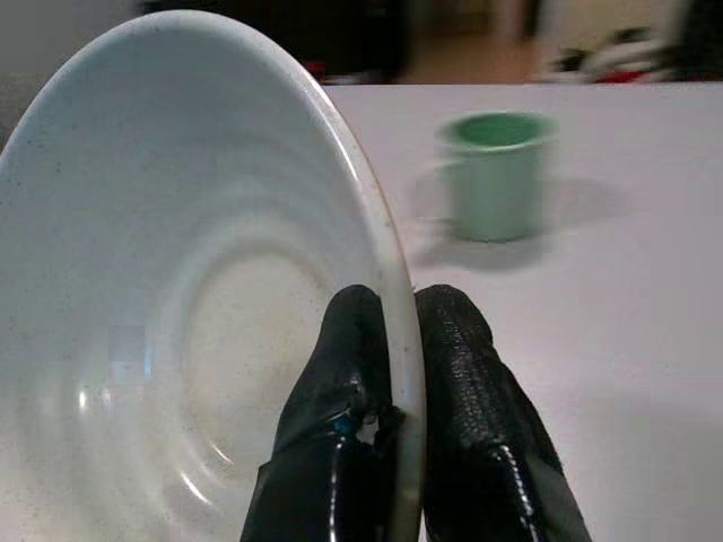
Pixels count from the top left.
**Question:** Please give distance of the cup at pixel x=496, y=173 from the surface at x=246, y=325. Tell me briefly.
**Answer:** ~0.245 m

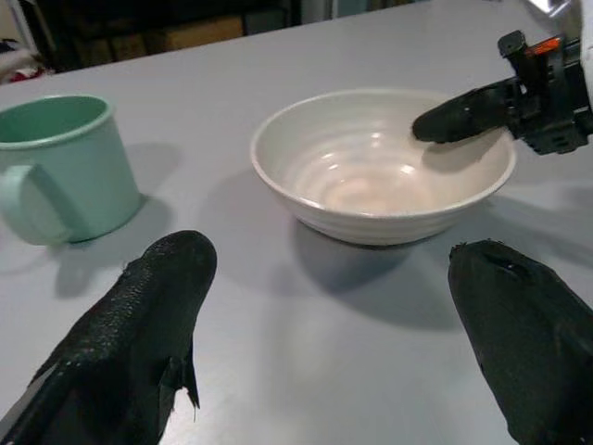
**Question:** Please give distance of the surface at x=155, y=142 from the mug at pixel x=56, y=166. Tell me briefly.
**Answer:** ~0.166 m

